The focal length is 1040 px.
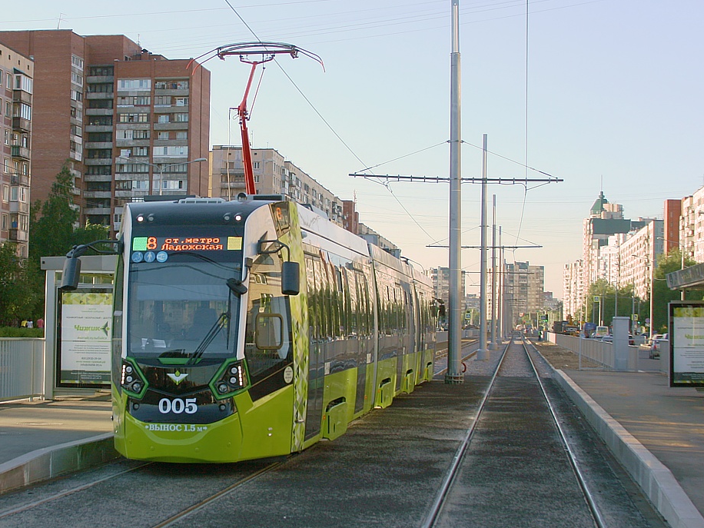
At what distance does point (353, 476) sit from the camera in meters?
11.6

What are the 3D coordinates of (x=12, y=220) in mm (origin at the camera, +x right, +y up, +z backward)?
(-25627, 3306, -77858)

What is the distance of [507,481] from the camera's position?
11.4 m

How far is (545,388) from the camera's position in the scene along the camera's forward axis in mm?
29847

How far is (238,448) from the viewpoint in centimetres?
1087

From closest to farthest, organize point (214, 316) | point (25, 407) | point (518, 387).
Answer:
point (214, 316), point (25, 407), point (518, 387)

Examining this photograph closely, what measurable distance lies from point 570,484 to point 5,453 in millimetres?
6314

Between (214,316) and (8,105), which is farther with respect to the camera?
(8,105)

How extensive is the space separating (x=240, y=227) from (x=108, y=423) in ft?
16.8

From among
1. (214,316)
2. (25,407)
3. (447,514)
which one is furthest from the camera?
(25,407)

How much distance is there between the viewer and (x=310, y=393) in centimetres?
1252

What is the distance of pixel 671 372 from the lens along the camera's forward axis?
23708 mm

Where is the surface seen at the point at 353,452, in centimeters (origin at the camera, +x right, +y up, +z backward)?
(2, -248, -1379)

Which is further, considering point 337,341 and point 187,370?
point 337,341

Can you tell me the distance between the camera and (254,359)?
11143 millimetres

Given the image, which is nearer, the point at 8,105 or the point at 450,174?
the point at 450,174

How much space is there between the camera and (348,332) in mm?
15200

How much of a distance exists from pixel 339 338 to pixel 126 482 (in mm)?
4415

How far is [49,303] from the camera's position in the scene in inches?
747

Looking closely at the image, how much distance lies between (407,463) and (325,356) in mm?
1716

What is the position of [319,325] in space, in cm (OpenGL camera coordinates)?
(-41, -77, -1311)

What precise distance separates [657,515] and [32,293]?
195 ft

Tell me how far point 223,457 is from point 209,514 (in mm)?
1780
